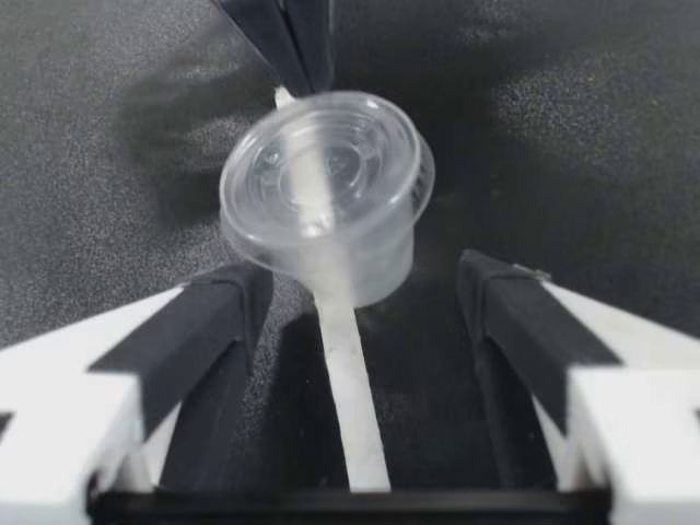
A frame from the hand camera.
pixel (298,469) depth (from camera) ... 15.4 centimeters
farther from camera (pixel (272,106) vs pixel (441,304)) ... pixel (272,106)
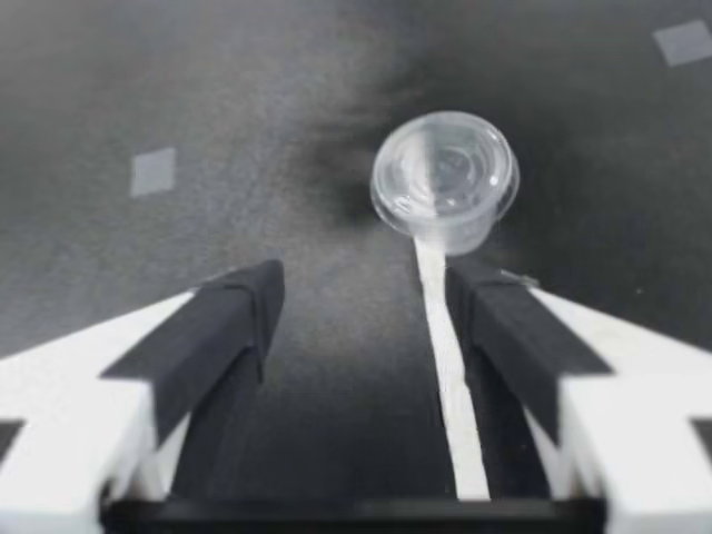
pixel (274,57) depth (from camera) ... 30.7 centimeters
farther from camera (pixel (197,26) vs pixel (493,32)) ... pixel (197,26)
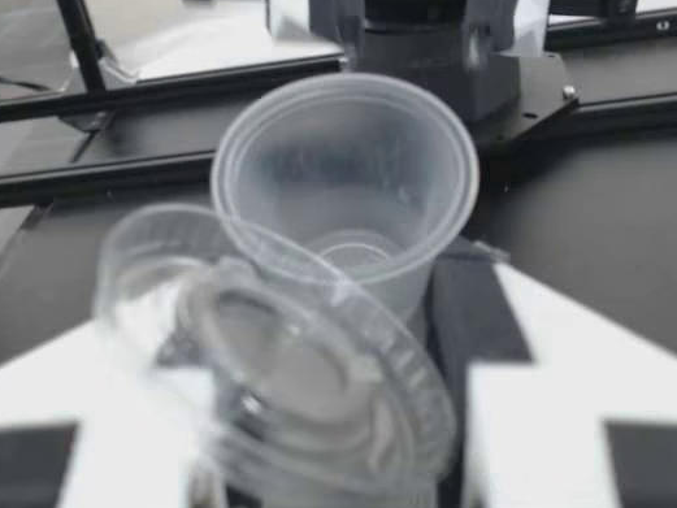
pixel (587,178) depth (from camera) ... 54.7 centimeters
farther from camera (pixel (195,81) vs pixel (584,170)) ... pixel (195,81)
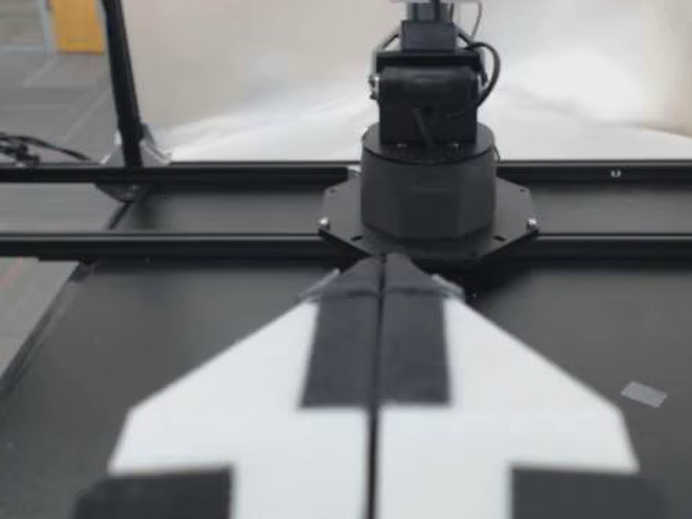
pixel (235,219) depth (from camera) ... 90.0 centimeters
farther from camera (pixel (410,54) vs pixel (305,40)) ... pixel (305,40)
